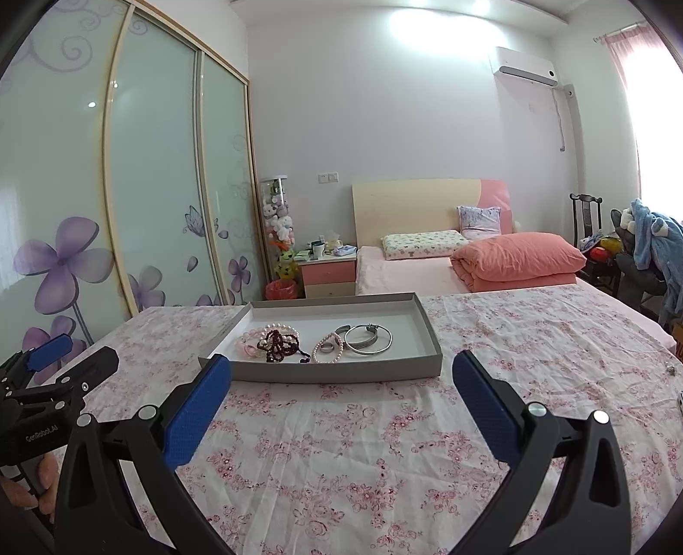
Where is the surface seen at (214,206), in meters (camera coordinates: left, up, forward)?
(0.866, 0.483, 1.631)

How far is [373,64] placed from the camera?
1896 millimetres

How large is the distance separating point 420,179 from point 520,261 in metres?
1.348

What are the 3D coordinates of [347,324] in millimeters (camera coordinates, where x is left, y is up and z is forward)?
(-10, -81, 459)

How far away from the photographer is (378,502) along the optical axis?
0.154 metres

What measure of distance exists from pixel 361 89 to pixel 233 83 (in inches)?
45.75

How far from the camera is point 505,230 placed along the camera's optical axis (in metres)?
2.106

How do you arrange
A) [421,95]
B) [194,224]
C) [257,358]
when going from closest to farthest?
[257,358]
[194,224]
[421,95]

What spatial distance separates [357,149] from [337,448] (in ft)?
7.729

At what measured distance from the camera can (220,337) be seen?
0.396m

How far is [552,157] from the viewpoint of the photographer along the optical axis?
1961 mm

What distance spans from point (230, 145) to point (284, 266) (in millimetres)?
1146

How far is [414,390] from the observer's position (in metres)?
0.284

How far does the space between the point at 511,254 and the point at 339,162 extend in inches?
65.78

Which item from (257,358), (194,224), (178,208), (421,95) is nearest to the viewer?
(257,358)

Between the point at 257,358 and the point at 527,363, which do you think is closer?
the point at 527,363

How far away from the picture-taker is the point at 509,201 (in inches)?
81.93

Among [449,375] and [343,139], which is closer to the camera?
[449,375]

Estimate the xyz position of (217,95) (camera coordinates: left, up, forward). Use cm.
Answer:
(95.7, 140.5, 153.6)

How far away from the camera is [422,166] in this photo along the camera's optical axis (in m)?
2.171

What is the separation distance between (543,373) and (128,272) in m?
1.366

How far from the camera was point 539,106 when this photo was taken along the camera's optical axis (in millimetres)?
1797

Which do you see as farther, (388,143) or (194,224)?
(388,143)
